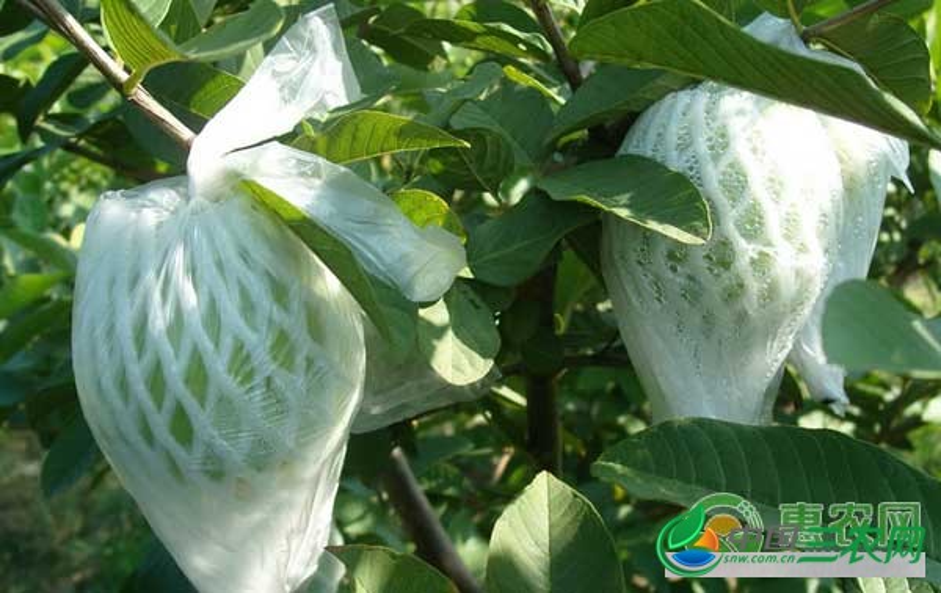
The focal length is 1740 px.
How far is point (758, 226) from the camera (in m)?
0.644
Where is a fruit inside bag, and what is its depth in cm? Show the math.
Pixel: (750, 247)
Opposite edges: (687, 413), (813, 52)
Apparent span = √((813 − 687)² + (413 − 52)²) = 382 px
Real span ≈ 14.4 cm
Distance from the camera = focal length × real span / apparent span = 1740 × 14.4 / 382 = 65.6 cm
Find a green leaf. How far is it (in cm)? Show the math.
Pixel: (637, 195)
Opposite edges: (540, 179), (711, 221)
Apparent span = √((711 − 540)² + (221 − 179)²) = 176 px
Real span ≈ 6.5 cm
Distance from the camera = focal length × real span / apparent span = 1740 × 6.5 / 176 = 64.3 cm
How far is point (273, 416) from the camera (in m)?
0.600
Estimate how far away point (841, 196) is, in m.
0.659
